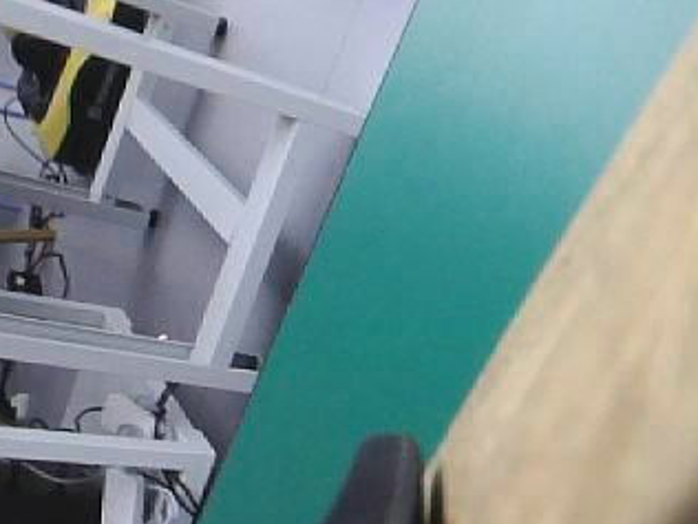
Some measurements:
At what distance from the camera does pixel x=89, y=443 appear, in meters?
Approx. 1.95 metres.
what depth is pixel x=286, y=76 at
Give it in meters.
Approx. 2.30 metres.
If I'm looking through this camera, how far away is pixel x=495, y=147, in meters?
Approx. 0.46 metres.
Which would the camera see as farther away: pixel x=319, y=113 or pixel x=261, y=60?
Pixel x=261, y=60.
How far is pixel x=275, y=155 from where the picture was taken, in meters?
Approx. 1.94 metres.
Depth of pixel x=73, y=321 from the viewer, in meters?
Approx. 2.60 metres.
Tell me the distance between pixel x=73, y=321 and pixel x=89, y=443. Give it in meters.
Approx. 0.70 metres.
